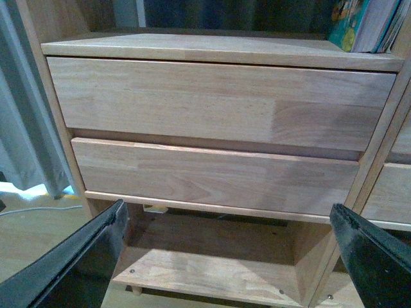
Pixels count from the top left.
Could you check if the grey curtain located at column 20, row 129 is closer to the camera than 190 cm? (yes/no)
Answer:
yes
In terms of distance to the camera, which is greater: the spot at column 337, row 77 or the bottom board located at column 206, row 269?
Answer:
bottom board located at column 206, row 269
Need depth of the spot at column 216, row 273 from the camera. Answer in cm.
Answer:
78.5
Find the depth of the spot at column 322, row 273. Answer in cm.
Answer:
61.8
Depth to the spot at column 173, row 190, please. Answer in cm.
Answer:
53.6
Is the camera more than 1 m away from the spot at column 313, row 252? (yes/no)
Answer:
no
